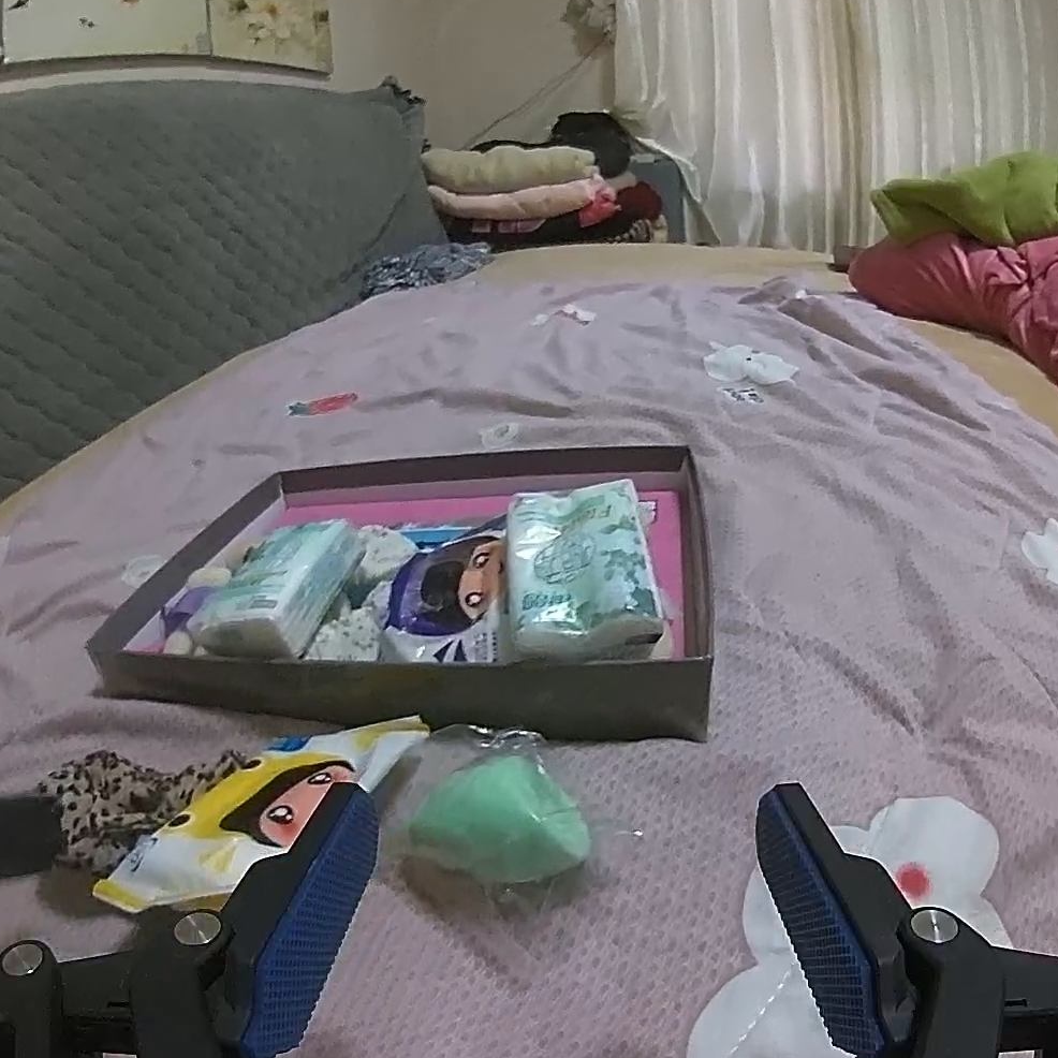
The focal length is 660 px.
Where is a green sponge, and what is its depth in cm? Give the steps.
Position in the image: (497, 820)
Edge pixels: (467, 768), (519, 884)
Size in pixels = sqrt((519 - 467)^2 + (884 - 768)^2) = 127 px
Physical size ≈ 4.0 cm
Depth = focal length * physical size / size in pixels = 660 * 4.0 / 127 = 20.8 cm
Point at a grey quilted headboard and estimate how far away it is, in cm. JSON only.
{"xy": [103, 205], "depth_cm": 62.9}
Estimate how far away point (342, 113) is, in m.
1.19
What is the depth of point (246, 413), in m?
0.64
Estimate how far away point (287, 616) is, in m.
0.25
